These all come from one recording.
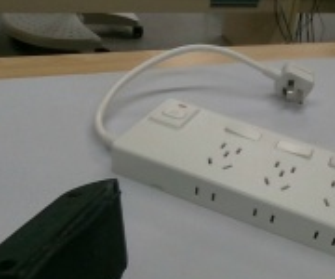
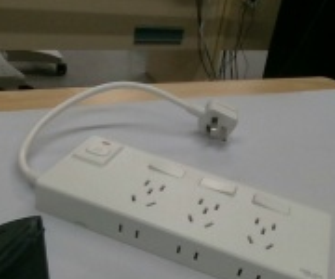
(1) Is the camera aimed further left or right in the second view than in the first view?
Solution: Right.
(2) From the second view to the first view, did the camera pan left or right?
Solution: Left.
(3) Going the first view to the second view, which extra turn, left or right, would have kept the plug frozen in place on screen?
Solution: Left.
